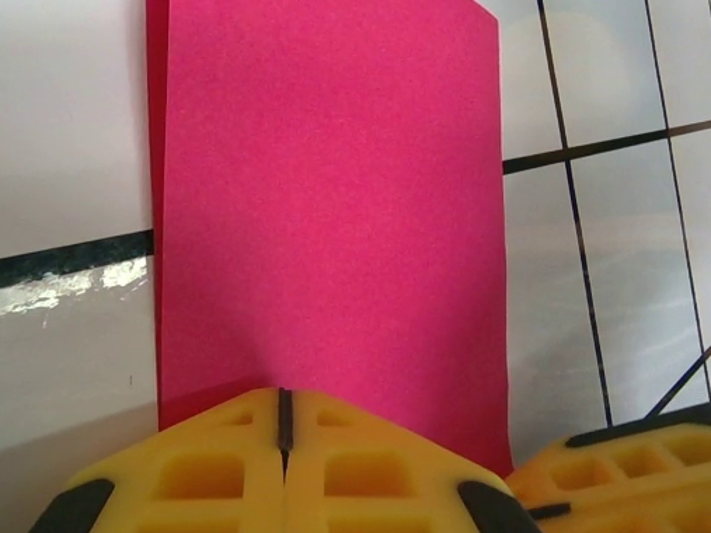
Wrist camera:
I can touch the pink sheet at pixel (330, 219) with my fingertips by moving 9 mm to the right, 23 mm up and 30 mm forward.
